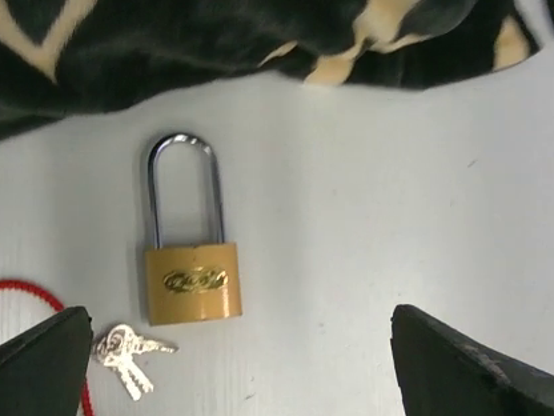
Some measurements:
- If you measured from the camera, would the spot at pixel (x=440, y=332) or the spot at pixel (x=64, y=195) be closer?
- The spot at pixel (x=440, y=332) is closer.
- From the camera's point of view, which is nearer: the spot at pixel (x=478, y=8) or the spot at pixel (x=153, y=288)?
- The spot at pixel (x=153, y=288), by the look of it.
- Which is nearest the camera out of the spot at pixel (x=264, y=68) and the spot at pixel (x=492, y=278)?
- The spot at pixel (x=264, y=68), it seems.
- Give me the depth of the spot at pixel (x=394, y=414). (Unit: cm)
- Approximately 36.0cm.
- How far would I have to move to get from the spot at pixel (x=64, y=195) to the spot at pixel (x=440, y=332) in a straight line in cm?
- Best guess: 24.1cm.
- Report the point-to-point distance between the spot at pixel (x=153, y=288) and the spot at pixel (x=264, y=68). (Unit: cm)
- Estimated: 15.8cm.
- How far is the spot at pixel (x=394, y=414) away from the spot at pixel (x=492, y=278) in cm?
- Approximately 13.1cm.
